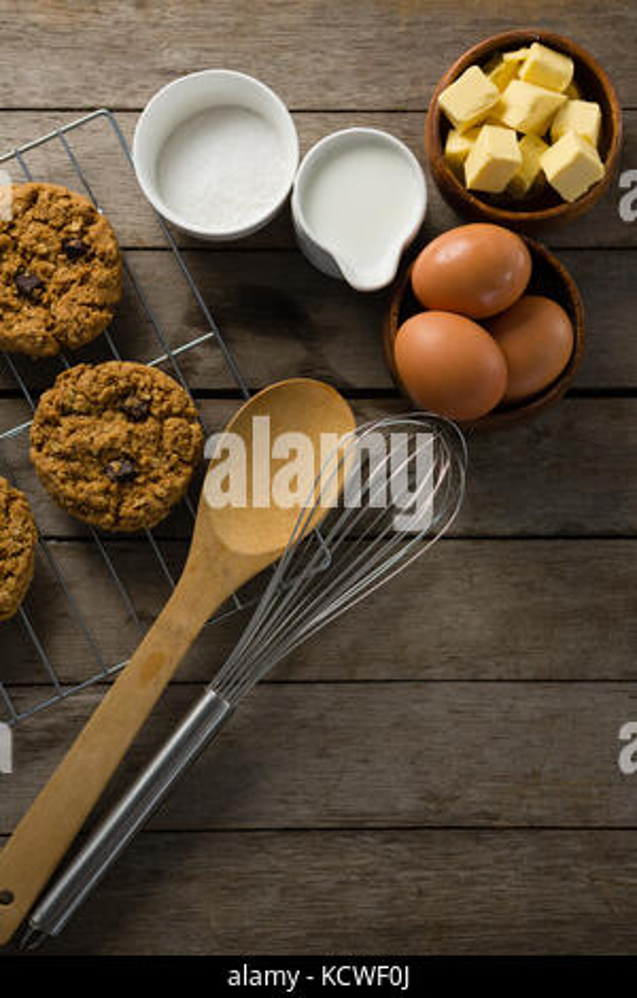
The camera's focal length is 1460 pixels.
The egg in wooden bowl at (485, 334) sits 0.666 meters from the camera.
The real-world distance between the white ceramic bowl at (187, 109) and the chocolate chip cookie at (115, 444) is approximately 0.167 meters.
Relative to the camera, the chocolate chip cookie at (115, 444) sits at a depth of 0.681 meters.
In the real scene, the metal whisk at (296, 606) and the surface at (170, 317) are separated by 0.157 meters, point to point.
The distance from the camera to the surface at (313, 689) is 0.730 meters.
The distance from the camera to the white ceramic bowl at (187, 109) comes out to 0.703 meters.
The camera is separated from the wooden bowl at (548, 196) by 0.702 meters.
